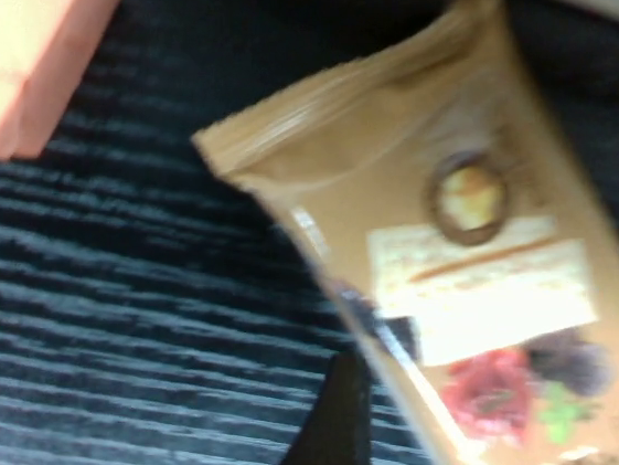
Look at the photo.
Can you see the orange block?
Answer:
Yes.
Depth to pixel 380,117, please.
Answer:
It's about 0.118 m away.
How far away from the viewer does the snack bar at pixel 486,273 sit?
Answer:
The snack bar at pixel 486,273 sits about 0.122 m away.
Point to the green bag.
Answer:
I don't see the green bag anywhere in the frame.
